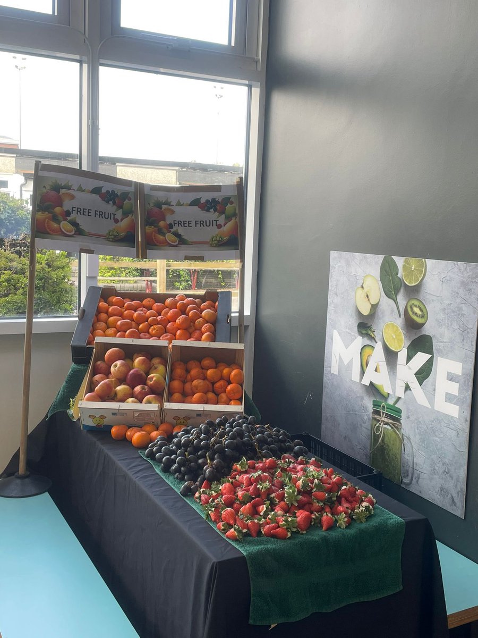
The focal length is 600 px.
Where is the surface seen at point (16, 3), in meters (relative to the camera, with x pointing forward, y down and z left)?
(3.24, -1.70, 1.20)

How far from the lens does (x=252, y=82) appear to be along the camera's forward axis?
385 centimetres

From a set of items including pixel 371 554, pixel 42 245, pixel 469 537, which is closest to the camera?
pixel 371 554

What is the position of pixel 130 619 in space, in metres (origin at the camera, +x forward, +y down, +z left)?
(1.99, 1.00, 0.36)

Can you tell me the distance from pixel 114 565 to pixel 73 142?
7.87 feet

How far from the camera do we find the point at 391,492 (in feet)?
9.10

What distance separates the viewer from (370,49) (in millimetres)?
2838

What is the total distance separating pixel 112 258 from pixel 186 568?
2.38m

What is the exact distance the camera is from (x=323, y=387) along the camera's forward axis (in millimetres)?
3246

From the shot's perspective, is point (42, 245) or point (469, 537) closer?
point (469, 537)

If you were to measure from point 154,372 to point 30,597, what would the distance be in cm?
99

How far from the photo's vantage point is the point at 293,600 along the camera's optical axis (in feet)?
5.10

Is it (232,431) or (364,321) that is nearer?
(232,431)

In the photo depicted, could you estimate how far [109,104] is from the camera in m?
3.55

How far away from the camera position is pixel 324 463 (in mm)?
2217

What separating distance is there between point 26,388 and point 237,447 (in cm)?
135

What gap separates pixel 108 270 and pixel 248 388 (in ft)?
4.04

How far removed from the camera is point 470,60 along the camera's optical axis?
2275mm

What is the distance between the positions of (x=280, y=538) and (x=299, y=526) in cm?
6

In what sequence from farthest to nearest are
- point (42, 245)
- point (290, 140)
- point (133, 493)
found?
point (290, 140) → point (42, 245) → point (133, 493)

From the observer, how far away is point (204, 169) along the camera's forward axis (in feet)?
12.7

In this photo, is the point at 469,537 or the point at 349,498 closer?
the point at 349,498

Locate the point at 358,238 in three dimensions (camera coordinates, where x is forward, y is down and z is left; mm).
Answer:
(2936, -391, -586)
